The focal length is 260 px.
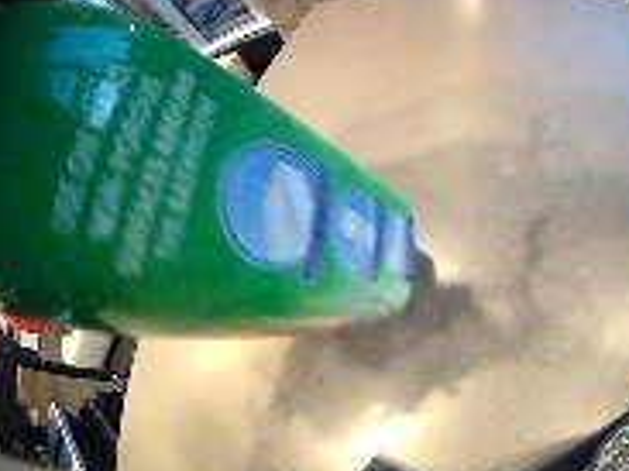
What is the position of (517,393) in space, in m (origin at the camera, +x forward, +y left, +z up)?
(0.104, -0.109, -0.090)

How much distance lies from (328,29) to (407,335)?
0.43 metres

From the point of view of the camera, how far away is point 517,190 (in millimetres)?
140

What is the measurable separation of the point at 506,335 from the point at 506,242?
0.06 metres

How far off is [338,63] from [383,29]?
0.274ft

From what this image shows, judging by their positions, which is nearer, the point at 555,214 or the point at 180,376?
the point at 555,214

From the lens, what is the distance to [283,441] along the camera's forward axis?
0.16m

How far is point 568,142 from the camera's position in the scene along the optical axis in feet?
0.41

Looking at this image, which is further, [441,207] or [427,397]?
[441,207]

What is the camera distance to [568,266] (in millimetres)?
110

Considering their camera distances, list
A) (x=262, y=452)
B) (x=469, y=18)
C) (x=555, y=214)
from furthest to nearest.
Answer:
1. (x=469, y=18)
2. (x=262, y=452)
3. (x=555, y=214)

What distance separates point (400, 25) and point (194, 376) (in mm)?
461

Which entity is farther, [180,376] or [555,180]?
[180,376]

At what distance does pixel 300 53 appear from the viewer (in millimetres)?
339

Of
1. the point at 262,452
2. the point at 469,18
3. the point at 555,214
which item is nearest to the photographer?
the point at 555,214

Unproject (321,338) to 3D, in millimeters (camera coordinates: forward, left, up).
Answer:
(174, -4, -71)

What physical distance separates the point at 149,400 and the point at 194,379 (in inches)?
3.76

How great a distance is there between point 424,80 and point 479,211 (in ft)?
0.48

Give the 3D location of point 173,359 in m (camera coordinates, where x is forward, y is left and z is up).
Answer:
(0.241, 0.148, -0.130)

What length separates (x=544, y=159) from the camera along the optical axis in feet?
0.44

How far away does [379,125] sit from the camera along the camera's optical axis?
0.705 ft

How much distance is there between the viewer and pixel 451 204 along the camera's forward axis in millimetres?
161

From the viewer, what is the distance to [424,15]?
249 mm
